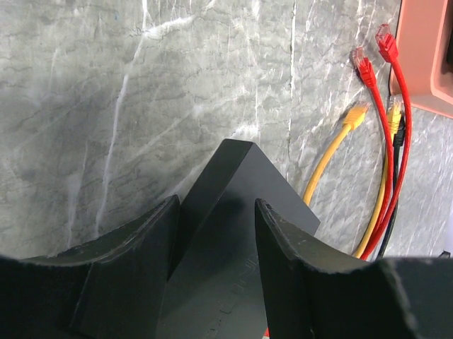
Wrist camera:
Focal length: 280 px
Please tell me how long the red plug at 386,40 is. I need it in meters. -> 0.038m
Give me the range from the camera to the yellow plug at 354,118. I need it in meters. -> 0.242m
